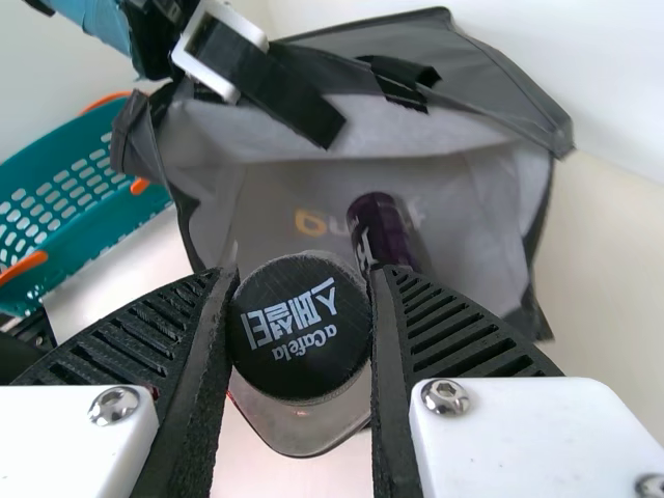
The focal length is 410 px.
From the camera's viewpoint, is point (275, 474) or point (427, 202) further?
point (427, 202)

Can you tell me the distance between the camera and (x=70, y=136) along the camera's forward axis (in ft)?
2.137

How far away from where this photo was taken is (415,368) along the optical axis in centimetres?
7.9

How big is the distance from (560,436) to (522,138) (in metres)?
0.208

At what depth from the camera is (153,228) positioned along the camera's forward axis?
55.2 centimetres

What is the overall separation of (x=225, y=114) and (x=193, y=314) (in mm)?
181

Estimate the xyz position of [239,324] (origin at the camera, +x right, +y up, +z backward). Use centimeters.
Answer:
(-2.4, -1.9, -10.4)

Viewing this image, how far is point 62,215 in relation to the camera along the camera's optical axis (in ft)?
2.313

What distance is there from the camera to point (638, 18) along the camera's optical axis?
1.125 feet

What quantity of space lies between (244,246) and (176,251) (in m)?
0.140

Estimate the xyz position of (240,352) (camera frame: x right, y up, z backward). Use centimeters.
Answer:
(-2.3, -2.6, -10.3)

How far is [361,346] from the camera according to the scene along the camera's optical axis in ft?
0.333

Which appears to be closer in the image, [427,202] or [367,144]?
[367,144]

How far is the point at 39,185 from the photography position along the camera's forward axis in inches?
26.08

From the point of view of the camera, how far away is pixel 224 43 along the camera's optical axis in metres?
0.204

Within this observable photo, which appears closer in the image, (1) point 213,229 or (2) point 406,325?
(2) point 406,325

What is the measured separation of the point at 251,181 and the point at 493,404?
42.7 cm

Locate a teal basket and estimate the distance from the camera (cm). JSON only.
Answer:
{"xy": [95, 190], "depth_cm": 71.6}
